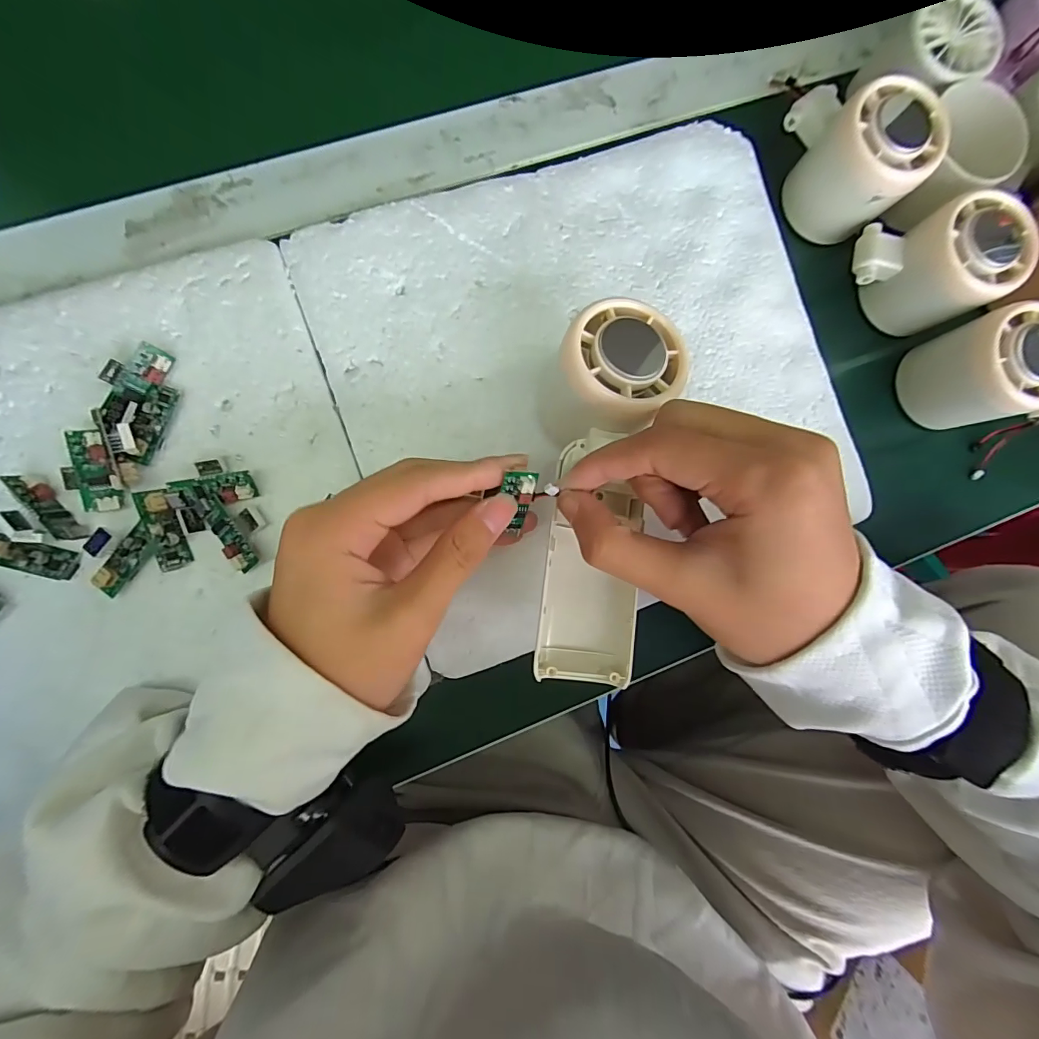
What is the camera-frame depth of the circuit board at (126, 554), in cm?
21.9
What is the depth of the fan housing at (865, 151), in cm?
25.1
